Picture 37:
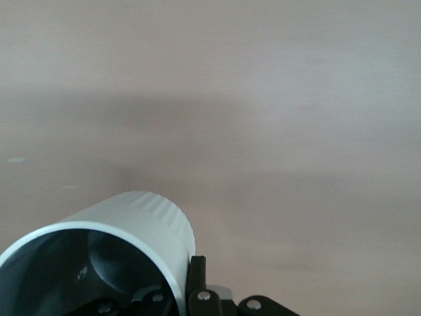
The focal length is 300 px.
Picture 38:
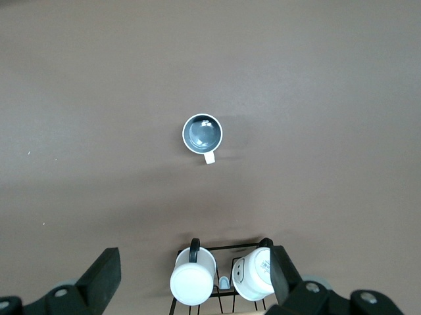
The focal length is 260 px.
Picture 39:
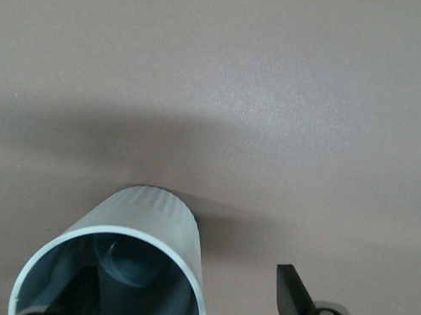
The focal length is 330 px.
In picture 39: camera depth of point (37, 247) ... 230 millimetres
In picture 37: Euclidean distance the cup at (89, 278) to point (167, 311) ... 106 millimetres
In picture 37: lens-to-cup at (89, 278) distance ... 191 millimetres
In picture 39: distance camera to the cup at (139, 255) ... 228 millimetres
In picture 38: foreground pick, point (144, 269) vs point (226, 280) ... point (226, 280)
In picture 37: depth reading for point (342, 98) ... 302 millimetres
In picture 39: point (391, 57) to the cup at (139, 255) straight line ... 218 millimetres
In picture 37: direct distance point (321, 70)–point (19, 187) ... 360 millimetres
